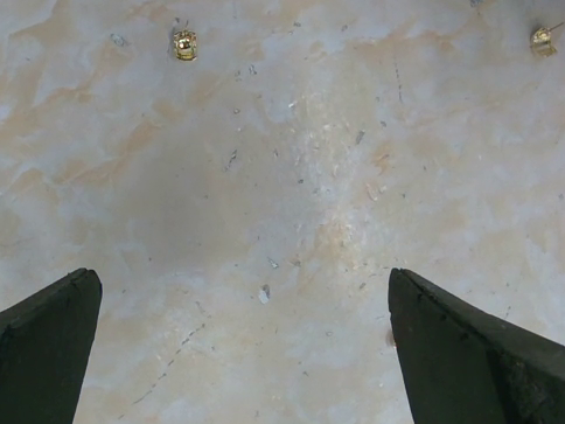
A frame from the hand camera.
- Sideways move to line up with the corner stud seen at (543, 39), please. Report lengths in mm.
- right 147mm
